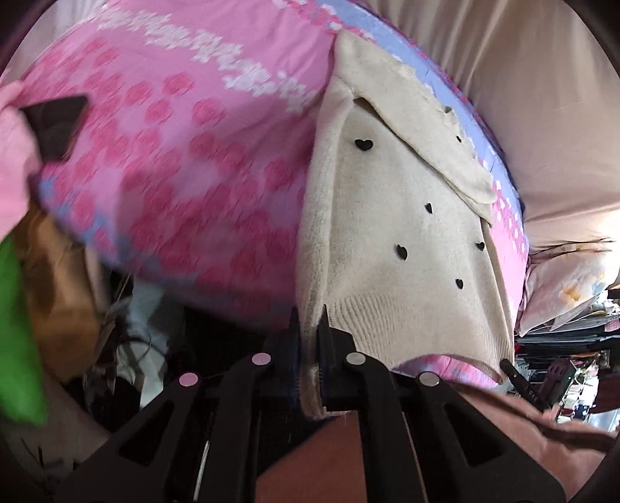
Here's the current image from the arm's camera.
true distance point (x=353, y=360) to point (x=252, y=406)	1.4 inches.
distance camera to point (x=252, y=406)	2.2 inches.
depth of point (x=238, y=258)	8.2 inches.
